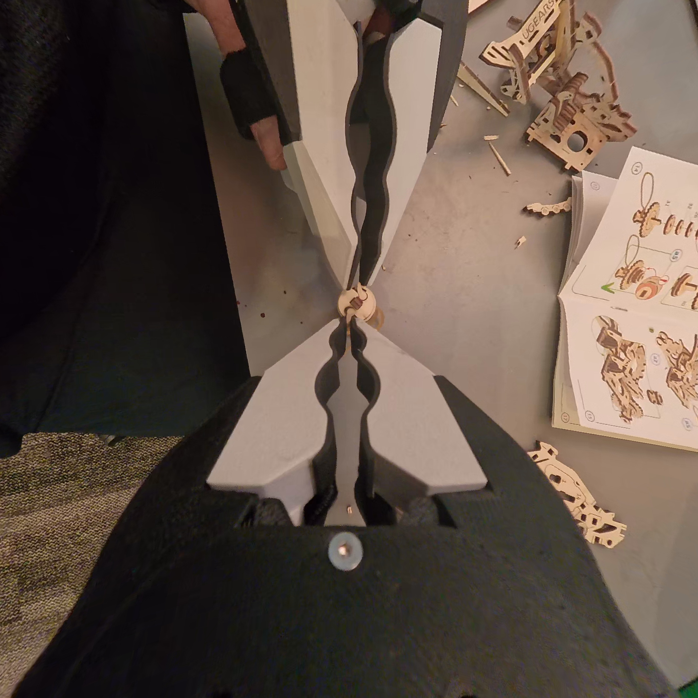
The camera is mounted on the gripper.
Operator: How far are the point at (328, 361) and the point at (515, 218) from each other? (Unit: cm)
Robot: 18.4
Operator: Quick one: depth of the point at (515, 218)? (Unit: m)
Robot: 0.202
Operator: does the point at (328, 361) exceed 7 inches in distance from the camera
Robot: no
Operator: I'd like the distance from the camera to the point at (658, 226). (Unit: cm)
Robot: 18.1
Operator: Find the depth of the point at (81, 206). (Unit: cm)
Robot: 17.6
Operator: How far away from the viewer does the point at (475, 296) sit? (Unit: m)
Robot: 0.194
